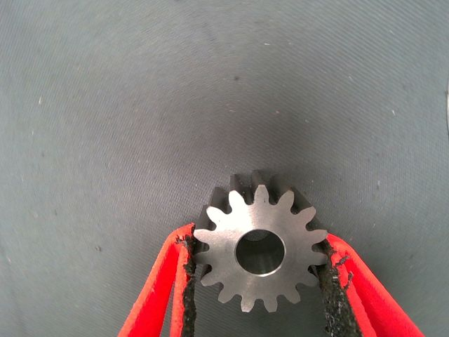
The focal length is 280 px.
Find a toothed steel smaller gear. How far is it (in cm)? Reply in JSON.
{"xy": [259, 255], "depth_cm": 9.0}
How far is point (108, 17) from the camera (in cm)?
9.6
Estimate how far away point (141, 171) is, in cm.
10.6
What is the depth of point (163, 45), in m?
0.097
